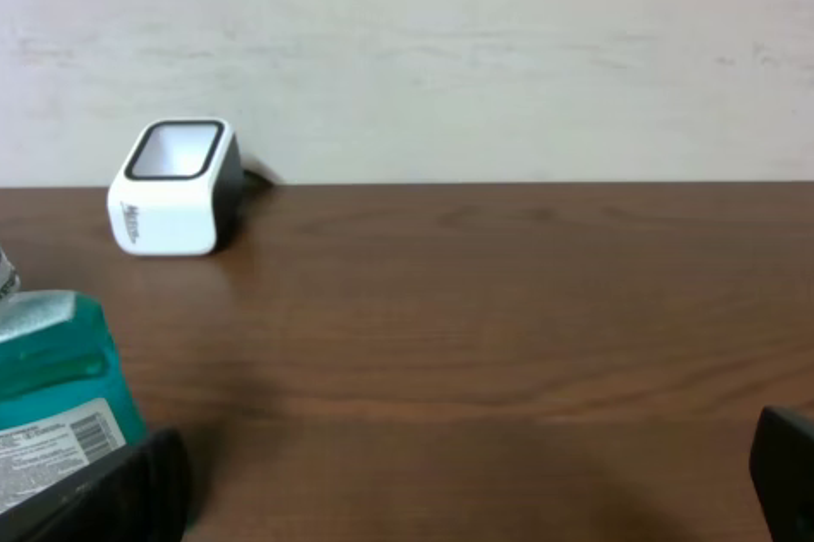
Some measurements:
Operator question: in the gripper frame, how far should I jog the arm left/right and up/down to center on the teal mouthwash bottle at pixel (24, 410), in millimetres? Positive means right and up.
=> -147, -52
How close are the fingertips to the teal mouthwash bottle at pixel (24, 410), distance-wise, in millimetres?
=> 174
